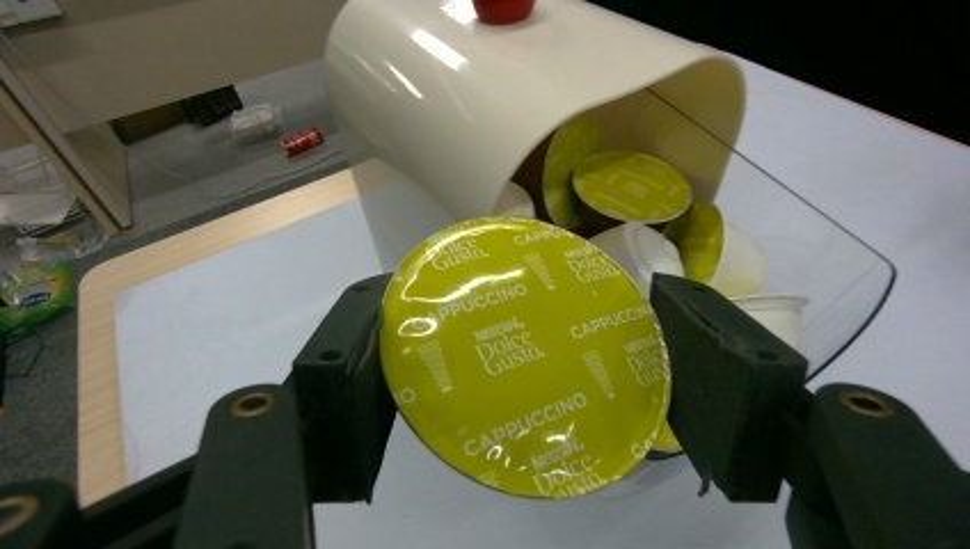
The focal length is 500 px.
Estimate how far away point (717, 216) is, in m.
0.20
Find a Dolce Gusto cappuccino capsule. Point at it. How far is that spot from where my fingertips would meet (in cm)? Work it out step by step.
Where the fingertips would meet: pixel (530, 303), depth: about 11.2 cm
Dolce Gusto cappuccino capsule: pixel (522, 348), depth: about 8.7 cm
Forward = object depth - fingertip depth = 8.7 - 11.2 = -2.5 cm
Right of the fingertips: about -0.4 cm
Down from the fingertips: about 0.7 cm
Total distance = sqrt(forward^2 + right^2 + down^2) = sqrt((-2.5)^2 + (-0.4)^2 + 0.7^2) = 2.6 cm
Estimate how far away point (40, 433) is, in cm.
106.8
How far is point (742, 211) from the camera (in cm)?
41.8
